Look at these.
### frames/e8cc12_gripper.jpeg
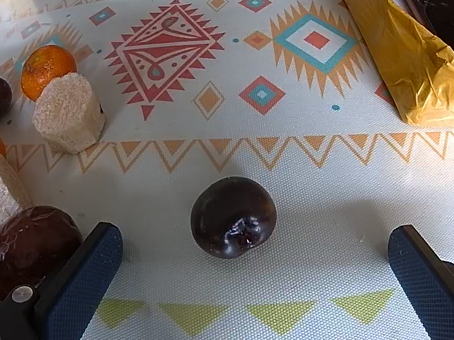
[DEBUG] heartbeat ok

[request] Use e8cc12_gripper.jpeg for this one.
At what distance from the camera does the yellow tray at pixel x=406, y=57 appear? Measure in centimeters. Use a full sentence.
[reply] The camera sees the yellow tray at pixel x=406, y=57 at a depth of 13.3 cm.
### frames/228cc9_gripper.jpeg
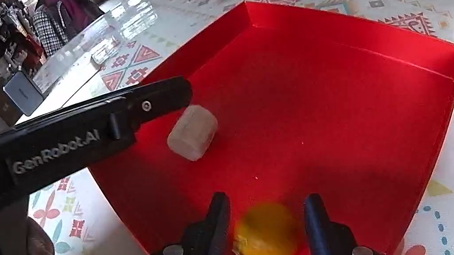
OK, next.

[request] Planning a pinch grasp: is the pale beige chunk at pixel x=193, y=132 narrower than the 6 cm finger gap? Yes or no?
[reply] yes
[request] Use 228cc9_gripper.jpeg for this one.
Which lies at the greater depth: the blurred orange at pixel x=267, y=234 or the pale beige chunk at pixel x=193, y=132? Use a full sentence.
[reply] Given the blurred orange at pixel x=267, y=234 and the pale beige chunk at pixel x=193, y=132, the farther one from the lens is the pale beige chunk.
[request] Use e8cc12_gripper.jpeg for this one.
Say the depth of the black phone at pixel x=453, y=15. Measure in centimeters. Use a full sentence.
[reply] The camera sees the black phone at pixel x=453, y=15 at a depth of 18.9 cm.
